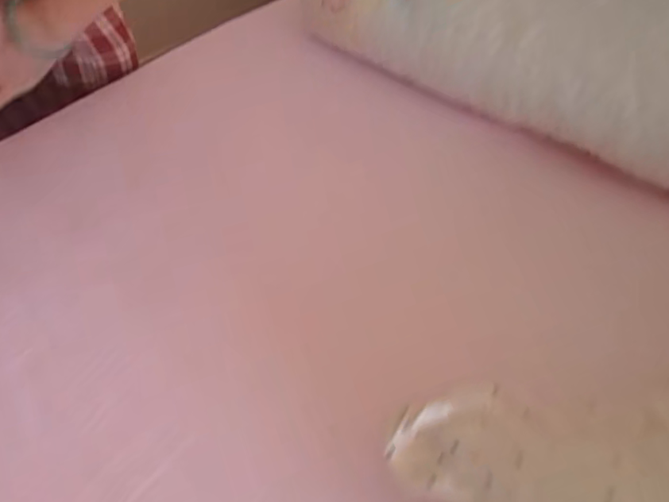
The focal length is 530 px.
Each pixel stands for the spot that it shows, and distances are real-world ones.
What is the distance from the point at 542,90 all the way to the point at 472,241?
0.176 metres

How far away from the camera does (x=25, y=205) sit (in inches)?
18.17

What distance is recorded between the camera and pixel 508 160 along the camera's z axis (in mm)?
580

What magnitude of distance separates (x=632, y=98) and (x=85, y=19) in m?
0.516

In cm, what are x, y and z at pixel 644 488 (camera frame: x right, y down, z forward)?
(16.1, 12.3, 28.7)

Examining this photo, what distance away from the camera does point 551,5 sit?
0.597 metres

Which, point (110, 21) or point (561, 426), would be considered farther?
point (110, 21)

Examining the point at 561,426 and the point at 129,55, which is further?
the point at 129,55

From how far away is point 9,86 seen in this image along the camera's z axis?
51.9 cm

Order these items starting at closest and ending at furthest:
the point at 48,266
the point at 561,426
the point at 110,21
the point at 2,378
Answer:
the point at 561,426, the point at 2,378, the point at 48,266, the point at 110,21

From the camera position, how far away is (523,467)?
302mm

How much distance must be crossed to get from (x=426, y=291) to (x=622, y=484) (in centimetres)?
34.0

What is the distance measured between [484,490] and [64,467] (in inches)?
10.34

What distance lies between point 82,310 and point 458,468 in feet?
1.004

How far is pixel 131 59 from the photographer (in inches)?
23.70

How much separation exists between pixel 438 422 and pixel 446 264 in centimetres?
31.0

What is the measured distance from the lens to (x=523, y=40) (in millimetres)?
547

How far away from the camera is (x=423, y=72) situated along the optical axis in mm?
581

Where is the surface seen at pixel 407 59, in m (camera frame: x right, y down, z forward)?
(0.082, -0.216, 0.583)

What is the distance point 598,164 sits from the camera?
1.803ft

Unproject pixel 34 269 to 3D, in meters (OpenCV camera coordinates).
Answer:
(-0.249, 0.015, 0.428)

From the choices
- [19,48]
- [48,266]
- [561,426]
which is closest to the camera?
[561,426]

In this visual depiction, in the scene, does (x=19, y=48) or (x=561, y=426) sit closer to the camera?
(x=561, y=426)
